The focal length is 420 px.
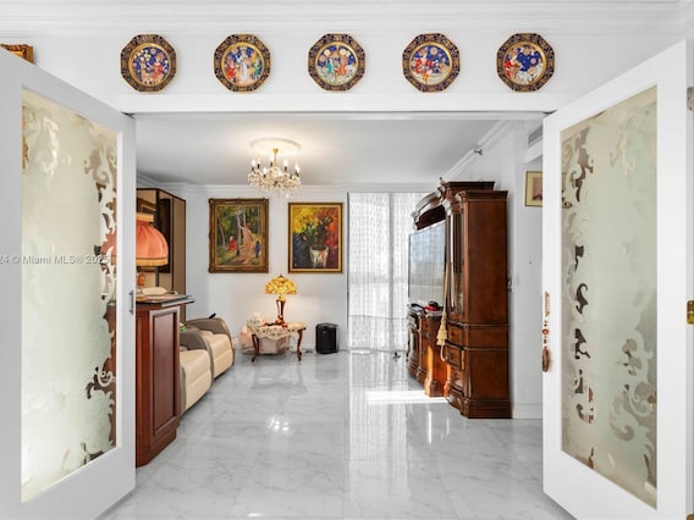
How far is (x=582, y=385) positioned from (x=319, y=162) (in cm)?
429

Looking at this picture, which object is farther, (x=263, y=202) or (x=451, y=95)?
(x=263, y=202)

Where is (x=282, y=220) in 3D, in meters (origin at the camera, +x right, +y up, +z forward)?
(-1.10, 0.68, 7.24)

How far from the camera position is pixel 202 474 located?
2760 millimetres

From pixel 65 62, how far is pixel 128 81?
0.37 metres

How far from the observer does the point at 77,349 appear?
215cm

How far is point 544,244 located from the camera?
2.48 metres

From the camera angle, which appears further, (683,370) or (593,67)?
(593,67)

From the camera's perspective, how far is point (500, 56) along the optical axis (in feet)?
7.87

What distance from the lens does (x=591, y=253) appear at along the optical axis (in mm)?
2195

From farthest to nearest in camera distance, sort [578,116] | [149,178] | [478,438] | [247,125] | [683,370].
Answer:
[149,178] > [247,125] > [478,438] > [578,116] > [683,370]

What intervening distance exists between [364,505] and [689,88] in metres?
2.53

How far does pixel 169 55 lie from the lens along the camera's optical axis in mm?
2392

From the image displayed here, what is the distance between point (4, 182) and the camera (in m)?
1.70

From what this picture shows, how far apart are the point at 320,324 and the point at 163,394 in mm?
4075

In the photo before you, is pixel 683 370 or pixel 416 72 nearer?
pixel 683 370

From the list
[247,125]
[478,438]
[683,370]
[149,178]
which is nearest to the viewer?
[683,370]

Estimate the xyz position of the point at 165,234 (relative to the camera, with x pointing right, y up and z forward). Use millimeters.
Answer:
(-2835, 392, 6561)

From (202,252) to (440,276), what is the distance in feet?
14.4

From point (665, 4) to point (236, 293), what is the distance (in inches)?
253

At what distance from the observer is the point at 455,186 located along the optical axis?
4.28 meters

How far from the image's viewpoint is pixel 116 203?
2377 mm

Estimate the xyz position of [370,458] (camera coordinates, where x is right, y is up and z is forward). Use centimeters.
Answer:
(17, -142, 301)
